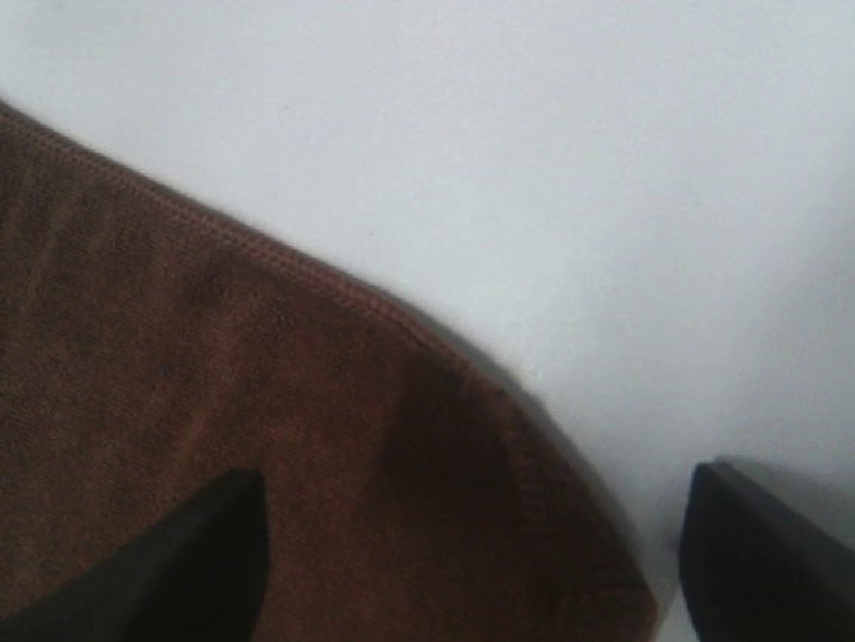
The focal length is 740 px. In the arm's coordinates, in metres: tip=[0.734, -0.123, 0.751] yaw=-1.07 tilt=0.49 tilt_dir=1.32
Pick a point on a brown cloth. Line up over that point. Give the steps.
Brown cloth: pixel (453, 575)
Spot straight below the gripper: (502, 502)
Error right in the image ≈ -0.010 m
Error up in the image ≈ -0.014 m
Image right, in the arm's axes = (cos(yaw), sin(yaw)) = (cos(-1.07), sin(-1.07)) = (0.480, -0.877)
Image up, in the arm's axes = (-sin(yaw), cos(yaw)) = (0.877, 0.480)
Move = error right × image right + error up × image up = -0.010 × (0.480, -0.877) + (-0.014) × (0.877, 0.480) = (-0.017, 0.002) m
Goal = tip + move = (0.734, -0.123) + (-0.017, 0.002) = (0.717, -0.121) m
Length of the move = √((-0.017)² + 0.002²) = 0.017 m
Lined up before the move (within 0.02 m)? 0.017 < 0.02, so yes
